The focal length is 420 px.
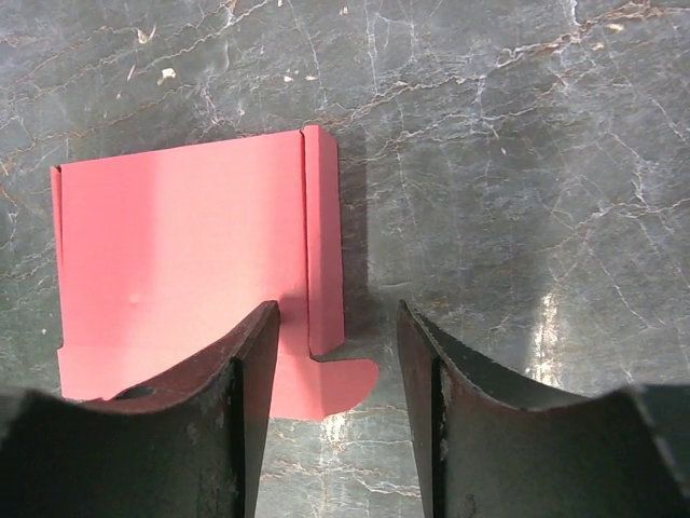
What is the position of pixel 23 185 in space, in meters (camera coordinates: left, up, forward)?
(0.179, 0.042, 0.234)

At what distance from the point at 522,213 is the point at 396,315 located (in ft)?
0.194

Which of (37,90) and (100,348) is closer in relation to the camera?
(100,348)

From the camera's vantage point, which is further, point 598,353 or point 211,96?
point 211,96

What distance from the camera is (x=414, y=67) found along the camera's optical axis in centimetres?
15.9

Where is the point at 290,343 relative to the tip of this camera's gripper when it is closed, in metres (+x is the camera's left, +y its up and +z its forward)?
(0.017, -0.012, 0.003)

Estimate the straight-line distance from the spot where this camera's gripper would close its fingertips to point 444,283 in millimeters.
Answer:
42

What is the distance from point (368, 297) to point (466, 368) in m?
0.082

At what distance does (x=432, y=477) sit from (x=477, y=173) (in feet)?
0.338

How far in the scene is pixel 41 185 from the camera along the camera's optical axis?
0.229 meters

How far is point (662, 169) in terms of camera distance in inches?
5.23

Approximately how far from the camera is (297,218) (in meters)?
0.149

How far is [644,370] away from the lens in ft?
0.446

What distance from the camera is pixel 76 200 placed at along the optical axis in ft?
0.596

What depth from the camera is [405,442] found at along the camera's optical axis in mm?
163

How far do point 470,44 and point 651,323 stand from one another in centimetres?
11.3

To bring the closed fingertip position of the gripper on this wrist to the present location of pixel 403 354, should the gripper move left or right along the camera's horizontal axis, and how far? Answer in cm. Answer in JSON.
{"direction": "right", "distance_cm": 2.1}

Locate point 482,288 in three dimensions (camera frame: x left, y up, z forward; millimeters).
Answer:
(-50, -11, 152)

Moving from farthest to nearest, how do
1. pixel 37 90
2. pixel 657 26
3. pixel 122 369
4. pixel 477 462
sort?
pixel 37 90 > pixel 122 369 > pixel 657 26 > pixel 477 462

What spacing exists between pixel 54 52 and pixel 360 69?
0.175m

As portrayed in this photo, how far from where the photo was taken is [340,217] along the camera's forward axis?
170mm

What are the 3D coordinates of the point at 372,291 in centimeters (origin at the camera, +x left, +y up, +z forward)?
(-1.2, -1.3, 16.6)

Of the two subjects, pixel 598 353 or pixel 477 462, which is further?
pixel 598 353

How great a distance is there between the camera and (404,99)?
0.526ft

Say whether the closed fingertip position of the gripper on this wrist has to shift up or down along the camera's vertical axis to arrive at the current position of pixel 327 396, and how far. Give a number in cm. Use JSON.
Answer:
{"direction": "down", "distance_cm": 3.1}

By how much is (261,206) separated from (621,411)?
0.436 feet

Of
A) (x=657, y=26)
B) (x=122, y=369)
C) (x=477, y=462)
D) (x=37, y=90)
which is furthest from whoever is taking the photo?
(x=37, y=90)
